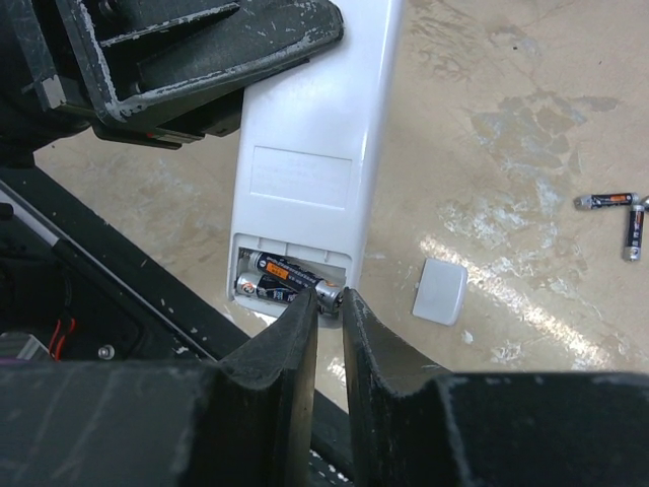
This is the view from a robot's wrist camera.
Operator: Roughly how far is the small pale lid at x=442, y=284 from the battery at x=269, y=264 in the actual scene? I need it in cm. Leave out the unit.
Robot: 20.3
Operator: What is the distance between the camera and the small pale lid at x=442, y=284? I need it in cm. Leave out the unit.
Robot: 32.2
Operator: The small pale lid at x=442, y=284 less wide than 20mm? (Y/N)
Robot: N
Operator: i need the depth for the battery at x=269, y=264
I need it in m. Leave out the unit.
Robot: 0.156
